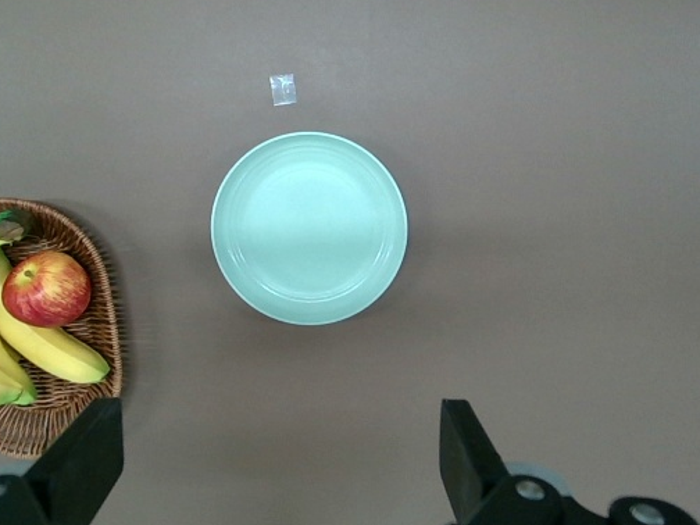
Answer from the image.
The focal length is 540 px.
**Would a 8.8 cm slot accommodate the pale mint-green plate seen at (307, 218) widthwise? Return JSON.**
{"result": false}

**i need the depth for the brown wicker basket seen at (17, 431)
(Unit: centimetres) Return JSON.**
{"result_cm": 58.0}

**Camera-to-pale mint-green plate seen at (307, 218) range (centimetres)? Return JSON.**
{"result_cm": 56.0}

